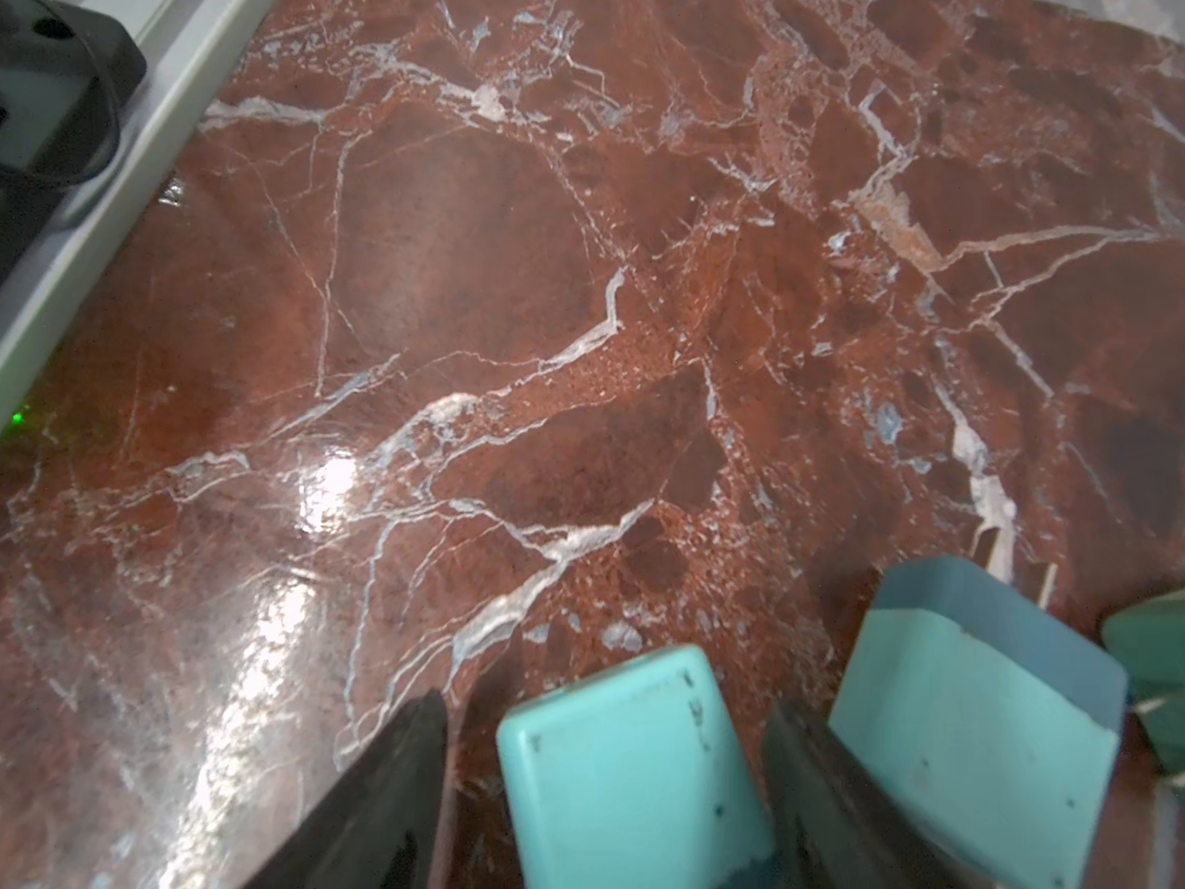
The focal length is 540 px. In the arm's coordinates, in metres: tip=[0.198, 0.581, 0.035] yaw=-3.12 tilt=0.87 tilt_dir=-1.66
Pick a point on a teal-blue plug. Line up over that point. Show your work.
Teal-blue plug: at (633, 785)
Going straight down, the gripper lands at: (603, 722)
Gap right in the picture ≈ 0.004 m
Gap up in the picture ≈ -0.008 m
Picture right, in the arm's axes = (cos(yaw), sin(yaw)) = (cos(-3.12), sin(-3.12)) = (-1.000, -0.022)
Picture up, in the arm's axes = (-sin(yaw), cos(yaw)) = (0.022, -1.000)
Move = gap right * picture right + gap up * picture up = 0.004 * (-1.000, -0.022) + (-0.008) * (0.022, -1.000) = (-0.004, 0.008) m
New position = tip + move = (0.198, 0.581) + (-0.004, 0.008) = (0.194, 0.589) m
Length of the move = sqrt((-0.004)^2 + 0.008^2) = 0.009 m
Lined up before the move (within 0.02 m)? 0.009 < 0.02, so yes
